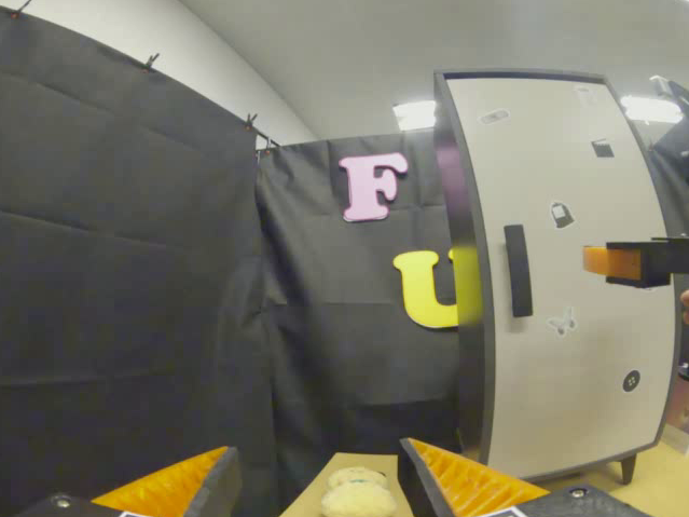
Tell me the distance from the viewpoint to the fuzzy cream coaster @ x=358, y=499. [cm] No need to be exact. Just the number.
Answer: 44
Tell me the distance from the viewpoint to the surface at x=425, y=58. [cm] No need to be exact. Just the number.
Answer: 202
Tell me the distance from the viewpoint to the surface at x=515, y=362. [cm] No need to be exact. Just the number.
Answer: 41
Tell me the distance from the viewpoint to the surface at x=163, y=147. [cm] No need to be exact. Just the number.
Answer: 80
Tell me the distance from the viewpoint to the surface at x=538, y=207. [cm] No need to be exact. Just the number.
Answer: 43
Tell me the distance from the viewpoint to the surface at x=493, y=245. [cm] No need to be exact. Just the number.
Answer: 44
